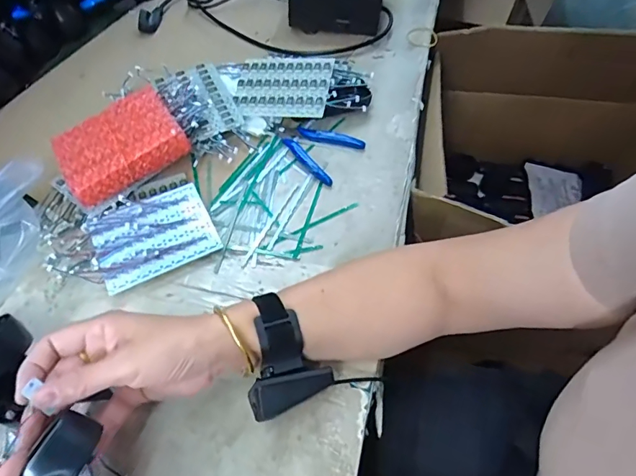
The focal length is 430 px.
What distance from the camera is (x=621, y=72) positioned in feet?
2.641

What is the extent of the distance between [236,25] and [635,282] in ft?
2.178

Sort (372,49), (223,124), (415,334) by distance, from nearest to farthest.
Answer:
(415,334), (223,124), (372,49)

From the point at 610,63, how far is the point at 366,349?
0.725m

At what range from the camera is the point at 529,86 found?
2.884 ft

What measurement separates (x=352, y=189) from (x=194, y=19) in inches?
18.21

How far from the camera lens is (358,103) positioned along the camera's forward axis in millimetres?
570

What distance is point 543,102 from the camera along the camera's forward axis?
90.8 cm

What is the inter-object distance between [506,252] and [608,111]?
771 mm

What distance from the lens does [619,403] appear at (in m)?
0.252

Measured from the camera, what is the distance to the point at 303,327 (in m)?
0.365

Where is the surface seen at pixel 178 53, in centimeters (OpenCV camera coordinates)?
(-24.3, -31.9, 73.8)

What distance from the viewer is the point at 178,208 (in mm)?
497

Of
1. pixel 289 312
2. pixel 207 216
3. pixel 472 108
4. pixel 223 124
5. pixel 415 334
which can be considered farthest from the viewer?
pixel 472 108

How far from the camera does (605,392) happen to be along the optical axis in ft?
0.862

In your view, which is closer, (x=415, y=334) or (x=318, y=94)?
(x=415, y=334)

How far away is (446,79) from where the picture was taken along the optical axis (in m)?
0.913

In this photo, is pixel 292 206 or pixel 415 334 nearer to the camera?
pixel 415 334

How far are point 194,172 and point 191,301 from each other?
0.574 feet

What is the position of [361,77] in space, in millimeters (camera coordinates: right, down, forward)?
(57, -216, 588)

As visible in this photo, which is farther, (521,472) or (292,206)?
(292,206)

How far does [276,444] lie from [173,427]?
93mm

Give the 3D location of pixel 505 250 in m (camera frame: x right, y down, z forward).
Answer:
(0.141, 0.010, 0.336)
